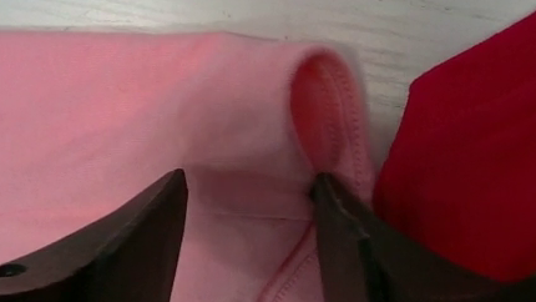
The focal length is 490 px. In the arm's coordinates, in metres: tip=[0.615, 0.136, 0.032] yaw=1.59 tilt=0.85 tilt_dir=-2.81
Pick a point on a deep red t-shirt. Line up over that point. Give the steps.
Deep red t-shirt: at (526, 166)
Going straight down, the gripper lands at: (250, 184)
Error right in the picture ≈ 0.074 m
Error up in the picture ≈ 0.011 m
Picture right, in the arm's axes = (cos(yaw), sin(yaw)) = (cos(1.59), sin(1.59)) = (-0.019, 1.000)
Picture up, in the arm's axes = (-sin(yaw), cos(yaw)) = (-1.000, -0.019)
Move = error right * picture right + error up * picture up = 0.074 * (-0.019, 1.000) + 0.011 * (-1.000, -0.019) = (-0.012, 0.074) m
New position = tip + move = (0.615, 0.136) + (-0.012, 0.074) = (0.603, 0.210) m
Distance to move = sqrt((-0.012)^2 + 0.074^2) = 0.075 m
Lined up already (within 0.02 m)? 0.075 >= 0.02, so no
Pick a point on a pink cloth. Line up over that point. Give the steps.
Pink cloth: at (11, 137)
Going straight down, the gripper lands at: (250, 184)
Error right in the picture ≈ -0.096 m
Error up in the picture ≈ 0.009 m
Picture right, in the arm's axes = (cos(yaw), sin(yaw)) = (cos(1.59), sin(1.59)) = (-0.019, 1.000)
Picture up, in the arm's axes = (-sin(yaw), cos(yaw)) = (-1.000, -0.019)
Move = error right * picture right + error up * picture up = -0.096 * (-0.019, 1.000) + 0.009 * (-1.000, -0.019) = (-0.007, -0.096) m
New position = tip + move = (0.615, 0.136) + (-0.007, -0.096) = (0.608, 0.040) m
Distance to move = sqrt((-0.007)^2 + (-0.096)^2) = 0.096 m
Lined up already (within 0.02 m)? 0.096 >= 0.02, so no
